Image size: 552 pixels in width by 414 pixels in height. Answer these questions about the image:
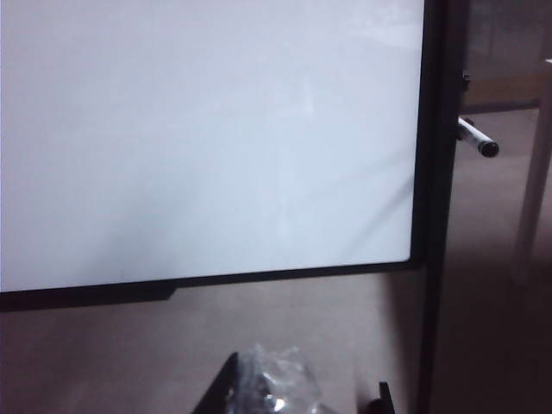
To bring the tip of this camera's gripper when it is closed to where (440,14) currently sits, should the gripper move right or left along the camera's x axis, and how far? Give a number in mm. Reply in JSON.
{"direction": "right", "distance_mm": 157}

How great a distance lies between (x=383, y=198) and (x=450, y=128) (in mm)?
108

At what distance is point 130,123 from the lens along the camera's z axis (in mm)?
425

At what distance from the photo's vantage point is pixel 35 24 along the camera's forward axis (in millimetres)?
378

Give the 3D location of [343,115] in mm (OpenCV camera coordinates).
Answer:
(68, -98, 424)

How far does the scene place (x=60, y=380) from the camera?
1166 millimetres

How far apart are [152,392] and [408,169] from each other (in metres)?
1.007

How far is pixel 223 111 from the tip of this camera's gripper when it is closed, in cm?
35.6

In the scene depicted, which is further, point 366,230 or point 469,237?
point 469,237

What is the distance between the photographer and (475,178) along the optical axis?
1.923 metres

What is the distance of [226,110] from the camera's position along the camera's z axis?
41.9 centimetres

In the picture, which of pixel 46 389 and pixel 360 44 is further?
pixel 46 389

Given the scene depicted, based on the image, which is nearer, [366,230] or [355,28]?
[355,28]

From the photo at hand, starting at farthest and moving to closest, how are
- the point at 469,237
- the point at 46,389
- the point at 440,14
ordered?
the point at 469,237, the point at 46,389, the point at 440,14

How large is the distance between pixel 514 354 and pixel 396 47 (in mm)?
1050

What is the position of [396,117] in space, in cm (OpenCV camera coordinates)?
(12.5, -9.5, 42.6)

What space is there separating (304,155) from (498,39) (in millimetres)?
2385

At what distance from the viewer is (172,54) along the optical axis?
1.289ft

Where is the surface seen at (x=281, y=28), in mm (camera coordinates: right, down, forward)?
(1, -172, 383)

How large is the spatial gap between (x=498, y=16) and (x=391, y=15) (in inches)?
92.48

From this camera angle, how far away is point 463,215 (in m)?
1.664

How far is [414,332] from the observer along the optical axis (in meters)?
0.603

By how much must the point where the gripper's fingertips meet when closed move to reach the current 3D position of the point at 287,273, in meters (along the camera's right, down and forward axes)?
(0.018, 0.053, 0.425)

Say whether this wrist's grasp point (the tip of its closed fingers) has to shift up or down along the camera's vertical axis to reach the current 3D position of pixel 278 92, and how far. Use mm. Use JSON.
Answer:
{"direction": "up", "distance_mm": 156}

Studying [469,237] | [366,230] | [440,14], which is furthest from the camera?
[469,237]

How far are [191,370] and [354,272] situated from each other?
2.652ft

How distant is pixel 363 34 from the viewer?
38.6 centimetres
